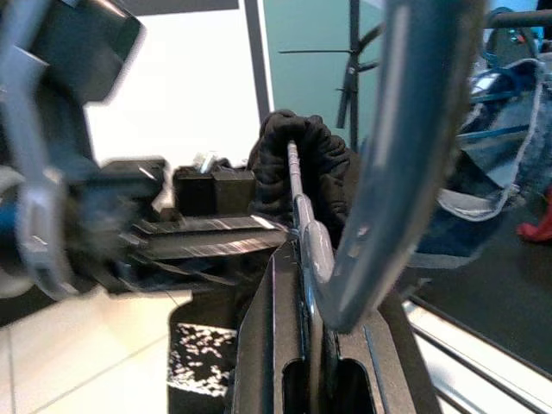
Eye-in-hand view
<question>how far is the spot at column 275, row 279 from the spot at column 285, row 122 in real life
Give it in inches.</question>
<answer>approximately 3.3 in</answer>
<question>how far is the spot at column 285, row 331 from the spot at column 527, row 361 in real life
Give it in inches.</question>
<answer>approximately 41.5 in</answer>
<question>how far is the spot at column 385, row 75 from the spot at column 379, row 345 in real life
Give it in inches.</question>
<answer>approximately 2.0 in</answer>
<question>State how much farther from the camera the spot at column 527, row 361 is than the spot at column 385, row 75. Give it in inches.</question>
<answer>approximately 31.0 in</answer>
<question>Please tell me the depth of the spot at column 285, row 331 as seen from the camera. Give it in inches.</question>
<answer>approximately 2.7 in</answer>
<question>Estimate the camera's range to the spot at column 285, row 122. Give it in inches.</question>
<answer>approximately 5.8 in</answer>
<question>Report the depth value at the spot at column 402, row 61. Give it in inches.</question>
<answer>approximately 2.4 in</answer>
